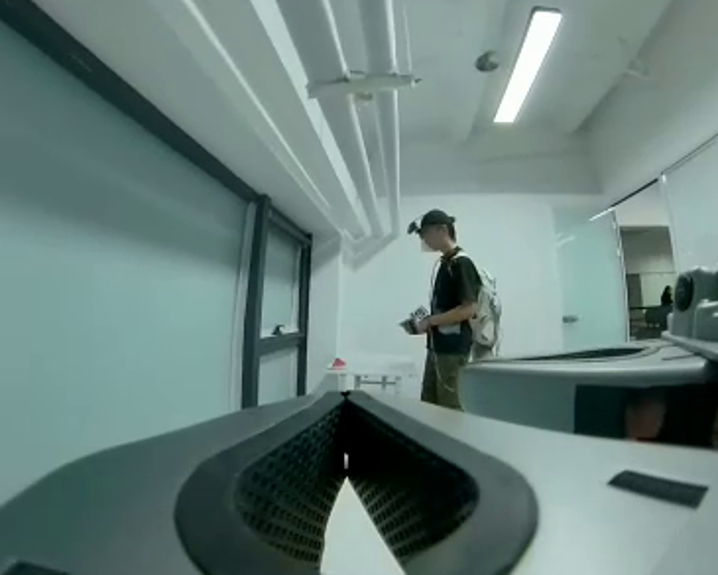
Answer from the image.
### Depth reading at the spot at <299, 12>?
0.66 metres.

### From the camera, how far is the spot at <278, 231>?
2.03 metres.

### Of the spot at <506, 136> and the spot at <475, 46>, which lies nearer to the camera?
The spot at <475, 46>.

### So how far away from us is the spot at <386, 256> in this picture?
3.44 metres.

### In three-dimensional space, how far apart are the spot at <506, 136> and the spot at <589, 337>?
2.64 metres.

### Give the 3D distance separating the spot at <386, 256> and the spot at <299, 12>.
2.86 metres.

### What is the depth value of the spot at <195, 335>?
1.23 metres.

